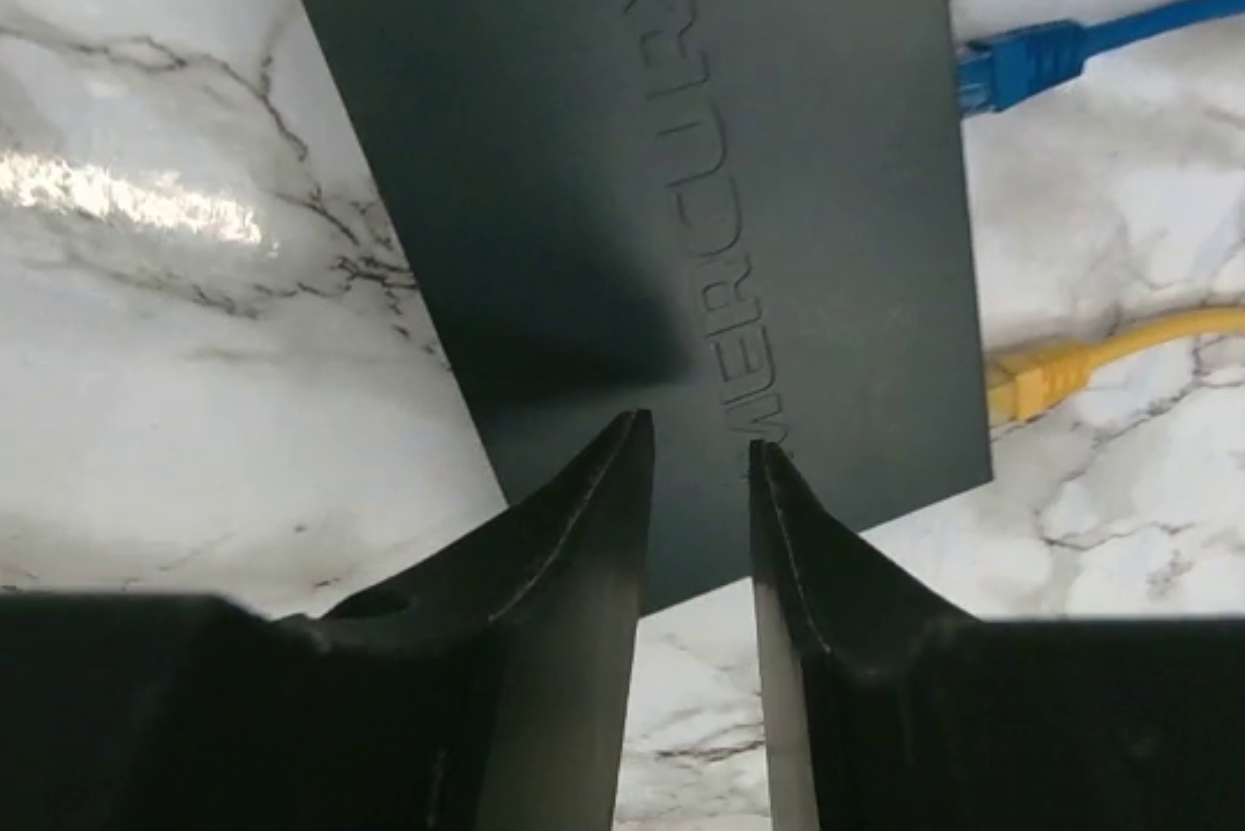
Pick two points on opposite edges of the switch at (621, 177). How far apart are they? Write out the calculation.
True span ≈ 9.9 cm
Edges: (385, 200), (961, 146)
Span in the image = √((961 − 385)² + (200 − 146)²) = 579 px
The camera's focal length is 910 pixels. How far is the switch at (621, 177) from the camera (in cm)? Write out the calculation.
Depth = focal length × true span / span in the image = 910 × 9.9 / 579 = 15.6 cm
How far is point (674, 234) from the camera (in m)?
0.154
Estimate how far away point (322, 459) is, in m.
0.179
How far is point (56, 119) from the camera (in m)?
0.143
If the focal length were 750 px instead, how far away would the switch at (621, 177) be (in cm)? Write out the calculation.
Depth = focal length × true span / span in the image = 750 × 9.9 / 579 = 12.8 cm
